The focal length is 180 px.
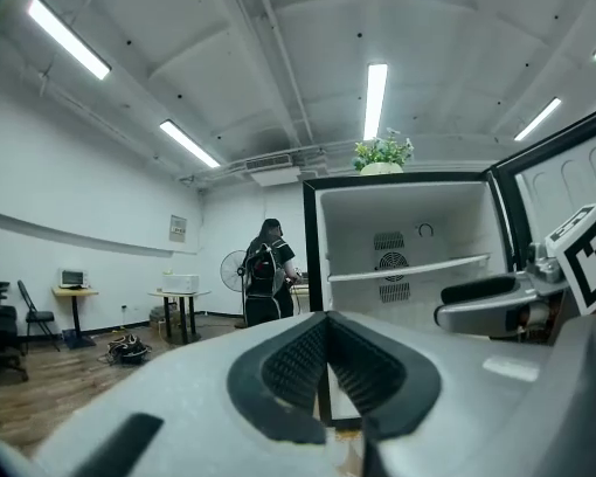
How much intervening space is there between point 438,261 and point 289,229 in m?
3.322

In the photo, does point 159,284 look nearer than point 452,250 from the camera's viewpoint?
No

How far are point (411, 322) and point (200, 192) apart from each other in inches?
193.03

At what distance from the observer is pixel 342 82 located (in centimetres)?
196.6

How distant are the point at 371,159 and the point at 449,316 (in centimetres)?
40.2

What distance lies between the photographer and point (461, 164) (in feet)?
7.951

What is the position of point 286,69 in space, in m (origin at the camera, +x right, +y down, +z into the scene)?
(-0.208, -2.209, 1.759)

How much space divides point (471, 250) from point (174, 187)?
455.3 cm

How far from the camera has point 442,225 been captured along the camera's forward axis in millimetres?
428

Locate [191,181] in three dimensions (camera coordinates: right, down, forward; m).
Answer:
(-2.318, -1.182, 3.435)

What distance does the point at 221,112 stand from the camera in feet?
7.703

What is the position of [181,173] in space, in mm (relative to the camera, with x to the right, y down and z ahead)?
(-2530, -1353, 3354)

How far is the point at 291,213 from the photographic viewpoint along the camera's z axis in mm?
3715

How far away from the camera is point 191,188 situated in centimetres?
387.5

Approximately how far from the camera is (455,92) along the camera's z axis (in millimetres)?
1746

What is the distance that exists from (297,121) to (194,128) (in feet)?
5.539

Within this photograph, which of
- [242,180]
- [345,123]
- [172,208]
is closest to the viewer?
[345,123]

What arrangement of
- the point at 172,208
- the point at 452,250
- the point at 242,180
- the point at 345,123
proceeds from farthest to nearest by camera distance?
the point at 242,180
the point at 172,208
the point at 345,123
the point at 452,250

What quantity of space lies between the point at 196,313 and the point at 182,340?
5.322 feet

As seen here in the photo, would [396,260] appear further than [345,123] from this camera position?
No

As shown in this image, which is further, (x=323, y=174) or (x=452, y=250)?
(x=323, y=174)

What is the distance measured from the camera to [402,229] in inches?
18.26

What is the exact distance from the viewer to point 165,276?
2.174 metres
